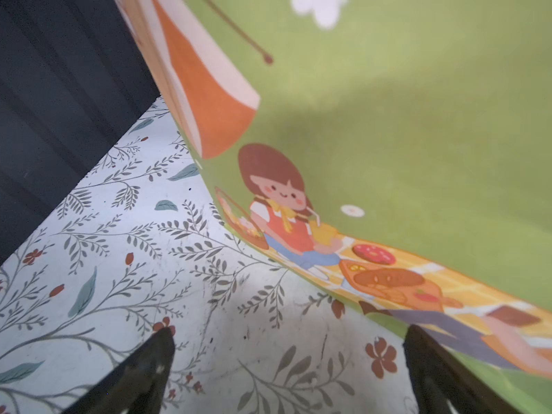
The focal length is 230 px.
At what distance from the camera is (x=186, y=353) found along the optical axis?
13.7cm

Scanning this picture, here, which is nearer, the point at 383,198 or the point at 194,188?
the point at 383,198

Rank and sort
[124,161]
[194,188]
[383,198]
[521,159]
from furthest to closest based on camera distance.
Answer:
[124,161] > [194,188] > [383,198] > [521,159]

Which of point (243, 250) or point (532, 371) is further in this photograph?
point (243, 250)

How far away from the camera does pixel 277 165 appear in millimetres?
72

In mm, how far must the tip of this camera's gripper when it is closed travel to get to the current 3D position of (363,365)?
57

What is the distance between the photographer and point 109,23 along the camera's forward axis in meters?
0.307

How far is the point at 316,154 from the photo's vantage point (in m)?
0.060

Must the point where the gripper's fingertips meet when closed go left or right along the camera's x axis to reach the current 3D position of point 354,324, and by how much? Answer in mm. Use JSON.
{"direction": "right", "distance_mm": 41}

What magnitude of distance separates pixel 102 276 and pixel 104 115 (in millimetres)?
227

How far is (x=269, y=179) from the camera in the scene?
0.081 m

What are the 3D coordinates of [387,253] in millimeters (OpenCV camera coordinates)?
(39, 15, 78)

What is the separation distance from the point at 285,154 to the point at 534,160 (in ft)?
0.168

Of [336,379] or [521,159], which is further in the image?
[336,379]

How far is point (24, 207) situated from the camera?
0.793 ft

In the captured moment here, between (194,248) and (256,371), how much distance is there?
91 millimetres

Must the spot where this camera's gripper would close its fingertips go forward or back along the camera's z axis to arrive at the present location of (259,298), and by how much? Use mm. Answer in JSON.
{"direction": "forward", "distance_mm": 56}

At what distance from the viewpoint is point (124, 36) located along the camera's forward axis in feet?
1.076

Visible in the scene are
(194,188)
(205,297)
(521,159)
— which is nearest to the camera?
(521,159)

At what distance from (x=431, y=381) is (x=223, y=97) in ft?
0.355

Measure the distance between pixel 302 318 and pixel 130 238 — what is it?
0.148 meters

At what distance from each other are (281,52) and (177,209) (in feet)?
0.599

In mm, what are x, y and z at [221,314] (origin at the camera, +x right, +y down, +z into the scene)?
(-34, 63, 147)

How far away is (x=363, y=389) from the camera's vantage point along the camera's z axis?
0.114m

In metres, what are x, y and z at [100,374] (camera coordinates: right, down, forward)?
(-0.100, 0.089, 0.138)

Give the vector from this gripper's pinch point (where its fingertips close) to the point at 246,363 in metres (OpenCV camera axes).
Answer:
(-0.020, 0.030, 0.035)

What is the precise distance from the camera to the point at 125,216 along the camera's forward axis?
20.9cm
